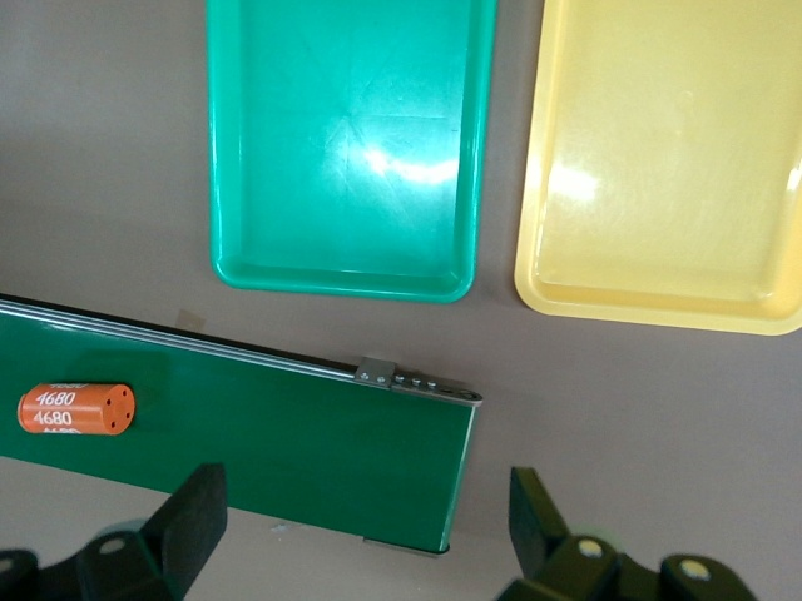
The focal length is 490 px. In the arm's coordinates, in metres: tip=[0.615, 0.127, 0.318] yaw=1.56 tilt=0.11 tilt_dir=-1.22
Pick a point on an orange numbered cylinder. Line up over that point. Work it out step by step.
Orange numbered cylinder: pixel (54, 407)
Spot straight below the gripper: (423, 312)
Error right in the image ≈ -0.324 m
Error up in the image ≈ -0.073 m
Image right, in the arm's axes = (cos(yaw), sin(yaw)) = (cos(1.56), sin(1.56)) = (0.011, 1.000)
Image up, in the arm's axes = (-sin(yaw), cos(yaw)) = (-1.000, 0.011)
Move = error right × image right + error up × image up = -0.324 × (0.011, 1.000) + (-0.073) × (-1.000, 0.011) = (0.069, -0.325) m
New position = tip + move = (0.615, 0.127) + (0.069, -0.325) = (0.684, -0.198) m
Distance to move = √(0.069² + (-0.325)²) = 0.332 m
Lined up before moving (within 0.02 m)? 0.332 ≥ 0.02, so no
